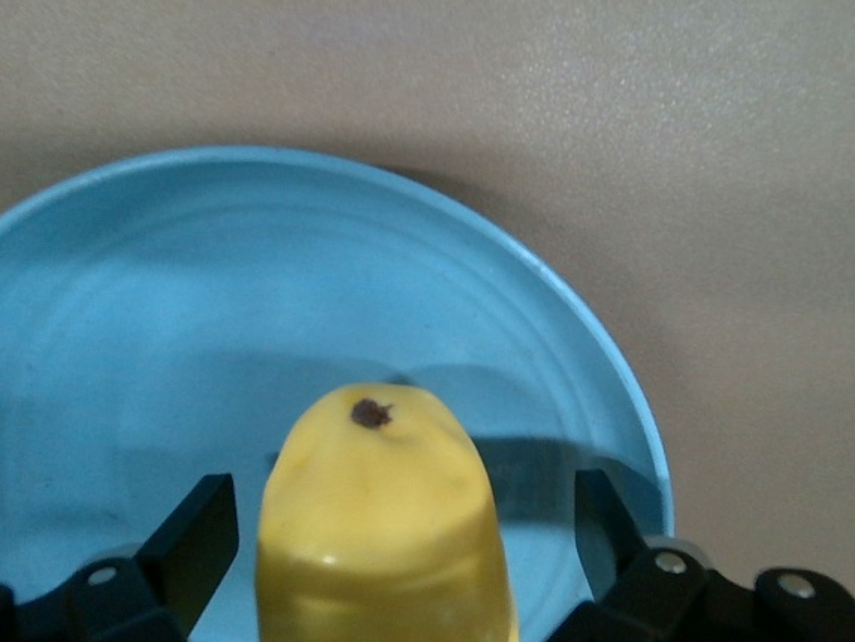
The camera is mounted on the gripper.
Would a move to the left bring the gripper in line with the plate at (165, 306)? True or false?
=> true
